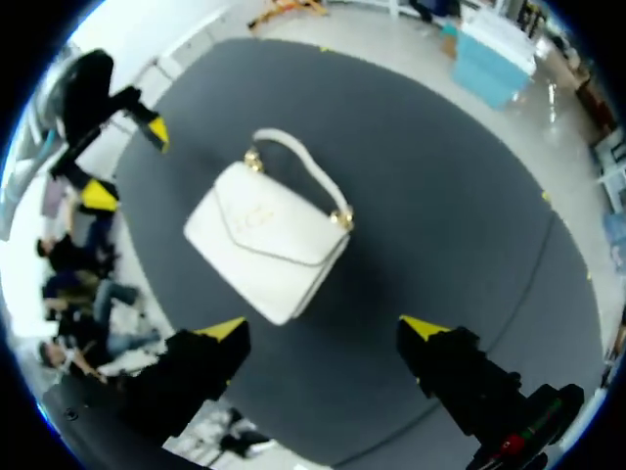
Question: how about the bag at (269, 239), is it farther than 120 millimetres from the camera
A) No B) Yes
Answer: B) Yes

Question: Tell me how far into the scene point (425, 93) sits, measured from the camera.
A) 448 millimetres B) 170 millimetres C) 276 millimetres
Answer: C) 276 millimetres

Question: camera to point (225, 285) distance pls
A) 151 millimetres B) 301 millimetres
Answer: B) 301 millimetres

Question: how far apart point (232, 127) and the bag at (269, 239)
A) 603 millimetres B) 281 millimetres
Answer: B) 281 millimetres

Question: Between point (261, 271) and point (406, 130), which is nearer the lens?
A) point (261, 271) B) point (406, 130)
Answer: A) point (261, 271)

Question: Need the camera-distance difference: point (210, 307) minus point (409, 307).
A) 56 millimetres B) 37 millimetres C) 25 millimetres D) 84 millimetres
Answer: A) 56 millimetres

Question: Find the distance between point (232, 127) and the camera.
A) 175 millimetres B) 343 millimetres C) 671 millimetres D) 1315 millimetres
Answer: B) 343 millimetres

